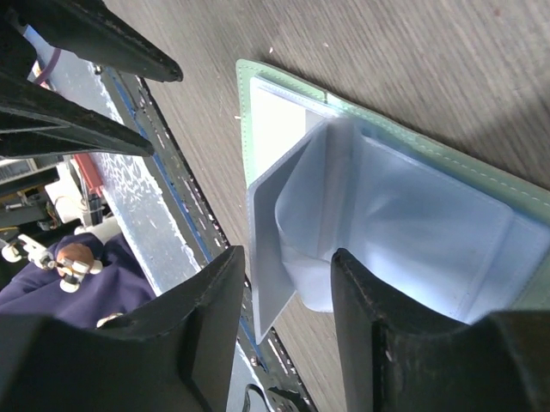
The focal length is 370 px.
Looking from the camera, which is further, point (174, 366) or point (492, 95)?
point (492, 95)

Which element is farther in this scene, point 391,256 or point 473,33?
point 391,256

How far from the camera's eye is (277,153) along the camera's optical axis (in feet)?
0.607

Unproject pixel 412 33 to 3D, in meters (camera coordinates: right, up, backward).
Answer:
(0.042, 0.053, -0.112)

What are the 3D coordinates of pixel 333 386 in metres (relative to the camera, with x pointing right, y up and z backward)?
(0.044, -0.133, -0.269)

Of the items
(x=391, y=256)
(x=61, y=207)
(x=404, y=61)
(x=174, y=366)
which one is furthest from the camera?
(x=61, y=207)

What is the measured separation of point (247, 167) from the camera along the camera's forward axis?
0.216 metres

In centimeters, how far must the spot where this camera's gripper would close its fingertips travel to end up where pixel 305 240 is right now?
1.2

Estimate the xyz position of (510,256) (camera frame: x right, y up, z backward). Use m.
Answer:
(0.071, -0.015, -0.108)

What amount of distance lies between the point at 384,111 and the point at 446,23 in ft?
0.117

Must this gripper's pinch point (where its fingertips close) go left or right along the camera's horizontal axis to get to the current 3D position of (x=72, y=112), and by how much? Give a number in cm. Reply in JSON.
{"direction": "left", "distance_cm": 8.7}

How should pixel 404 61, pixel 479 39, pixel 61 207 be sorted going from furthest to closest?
pixel 61 207 → pixel 404 61 → pixel 479 39

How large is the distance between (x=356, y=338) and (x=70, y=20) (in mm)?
173

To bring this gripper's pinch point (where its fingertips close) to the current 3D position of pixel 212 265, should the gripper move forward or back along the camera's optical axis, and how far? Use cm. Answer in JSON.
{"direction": "back", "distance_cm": 2.8}

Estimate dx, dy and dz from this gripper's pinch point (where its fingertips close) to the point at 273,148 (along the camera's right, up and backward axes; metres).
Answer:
(-0.005, 0.049, -0.037)

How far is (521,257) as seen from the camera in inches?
4.15

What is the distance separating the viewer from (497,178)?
10.6 cm

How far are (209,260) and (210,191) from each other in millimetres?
102

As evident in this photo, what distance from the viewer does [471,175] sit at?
112mm

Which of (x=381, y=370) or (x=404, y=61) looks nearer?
(x=381, y=370)

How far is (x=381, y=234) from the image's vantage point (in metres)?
0.144

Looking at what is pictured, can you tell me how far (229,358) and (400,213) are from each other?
0.076 m

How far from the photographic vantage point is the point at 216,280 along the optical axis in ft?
0.346

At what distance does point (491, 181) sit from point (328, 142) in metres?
0.062

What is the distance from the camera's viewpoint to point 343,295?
117 mm

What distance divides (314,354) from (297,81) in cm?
20.0

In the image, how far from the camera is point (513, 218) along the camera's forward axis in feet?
0.332
